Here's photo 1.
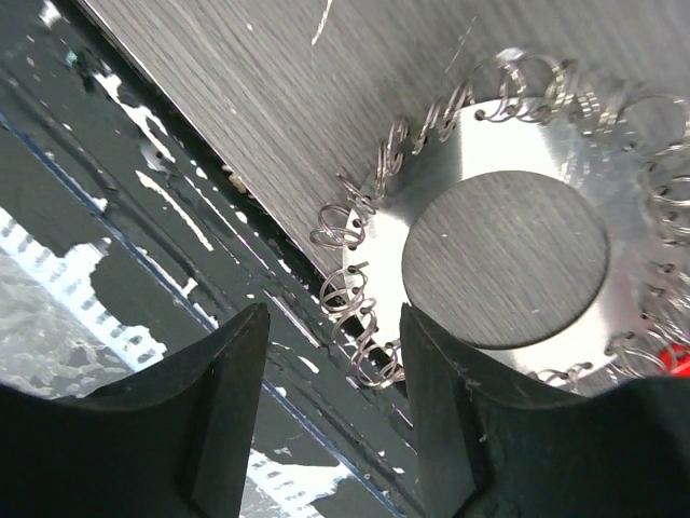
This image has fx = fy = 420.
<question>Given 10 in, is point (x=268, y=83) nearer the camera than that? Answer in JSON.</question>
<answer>{"value": true}</answer>
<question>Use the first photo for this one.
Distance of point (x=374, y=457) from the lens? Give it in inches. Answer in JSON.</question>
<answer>{"value_in": 10}</answer>
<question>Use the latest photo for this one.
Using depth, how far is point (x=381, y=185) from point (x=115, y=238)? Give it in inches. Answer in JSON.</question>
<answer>{"value_in": 5}</answer>
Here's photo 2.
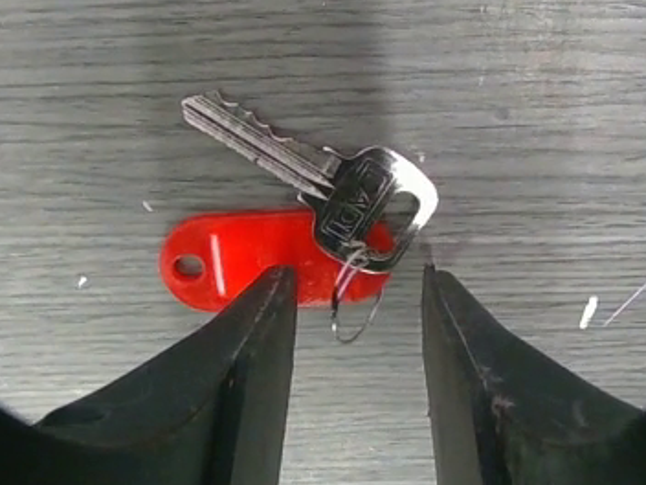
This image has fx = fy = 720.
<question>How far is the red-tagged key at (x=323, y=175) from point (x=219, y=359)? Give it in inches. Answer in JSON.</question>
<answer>{"value_in": 2}</answer>
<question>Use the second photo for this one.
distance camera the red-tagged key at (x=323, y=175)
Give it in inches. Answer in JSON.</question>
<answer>{"value_in": 6}</answer>
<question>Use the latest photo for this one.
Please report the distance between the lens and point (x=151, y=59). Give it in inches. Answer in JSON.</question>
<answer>{"value_in": 5}</answer>
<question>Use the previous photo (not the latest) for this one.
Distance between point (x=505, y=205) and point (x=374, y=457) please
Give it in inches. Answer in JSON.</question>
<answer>{"value_in": 6}</answer>
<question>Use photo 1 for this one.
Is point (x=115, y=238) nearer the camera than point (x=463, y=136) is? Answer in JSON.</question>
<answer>{"value": false}</answer>
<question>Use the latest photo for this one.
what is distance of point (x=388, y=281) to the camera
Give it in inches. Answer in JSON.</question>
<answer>{"value_in": 6}</answer>
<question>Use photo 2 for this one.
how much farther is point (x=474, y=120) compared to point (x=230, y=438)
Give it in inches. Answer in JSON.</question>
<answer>{"value_in": 2}</answer>
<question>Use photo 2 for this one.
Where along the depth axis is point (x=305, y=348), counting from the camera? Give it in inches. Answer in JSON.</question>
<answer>{"value_in": 6}</answer>
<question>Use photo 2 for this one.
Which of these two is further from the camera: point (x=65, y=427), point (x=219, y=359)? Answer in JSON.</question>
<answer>{"value": "point (x=219, y=359)"}</answer>
